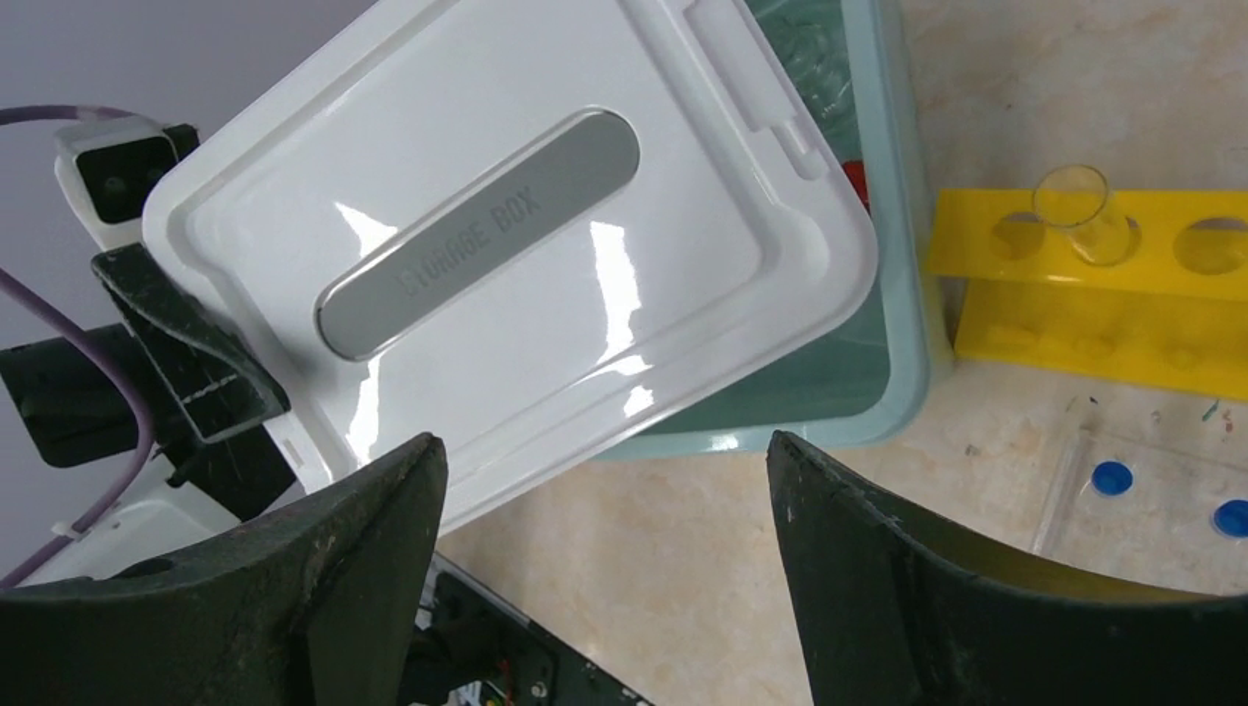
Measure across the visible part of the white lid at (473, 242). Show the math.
Real size ≈ 25.7 cm
Edge pixels: (264, 364), (778, 65)
Size in the image = √((778 − 264)² + (364 − 65)²) = 595 px
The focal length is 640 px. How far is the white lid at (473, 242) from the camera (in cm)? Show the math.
Distance = focal length × real size / size in the image = 640 × 25.7 / 595 = 27.6 cm
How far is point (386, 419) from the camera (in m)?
0.293
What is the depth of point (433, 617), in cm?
69.3
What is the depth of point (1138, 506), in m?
0.309
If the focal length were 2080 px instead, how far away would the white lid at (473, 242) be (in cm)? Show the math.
Distance = focal length × real size / size in the image = 2080 × 25.7 / 595 = 89.8 cm
